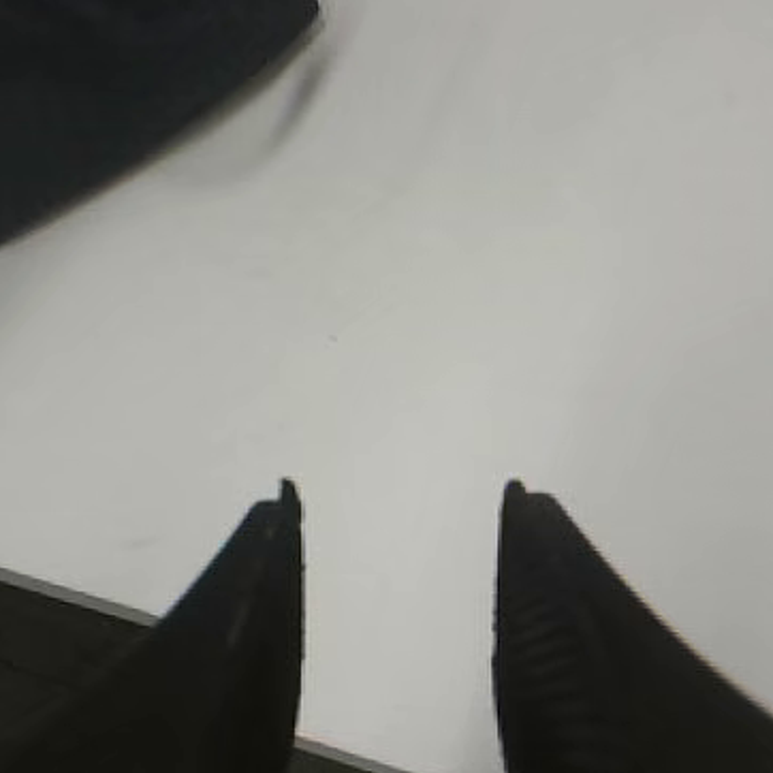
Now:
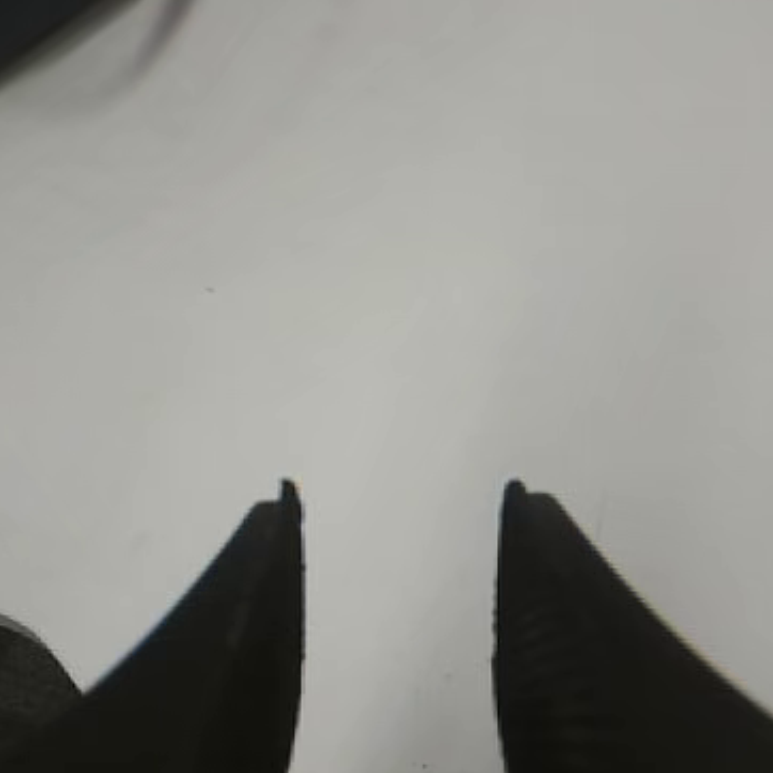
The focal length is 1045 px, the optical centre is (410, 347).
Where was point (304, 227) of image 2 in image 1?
[418, 288]
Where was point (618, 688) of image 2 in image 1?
on the gripper
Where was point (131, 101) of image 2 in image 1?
[265, 175]
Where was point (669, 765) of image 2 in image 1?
on the gripper
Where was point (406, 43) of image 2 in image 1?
[512, 121]
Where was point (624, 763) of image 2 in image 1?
on the gripper
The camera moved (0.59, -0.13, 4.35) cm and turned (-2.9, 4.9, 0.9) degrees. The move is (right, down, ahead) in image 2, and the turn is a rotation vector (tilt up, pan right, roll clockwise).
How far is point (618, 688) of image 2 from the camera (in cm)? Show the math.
In image 1: it moves with the camera, so can't triangulate
Depth: about 8.0 cm
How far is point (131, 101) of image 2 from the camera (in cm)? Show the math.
In image 1: (265, 175)
Lens distortion: small
With the camera's turn undone = (265, 175) rotated by (2.9, -4.9, -0.9) degrees = (167, 120)
Shift in x = 167 - 131 = 36 px
Pixels from centre = 167 - 410 = -243 px
Depth = (focal length * move right - pixels from centre * move ahead) / shift = (1045 * 0.59 - (-243) * 4.35) / 36 = (616.55 - (-1057.05)) / 36 = 1673.6 / 36 = 46.5 cm
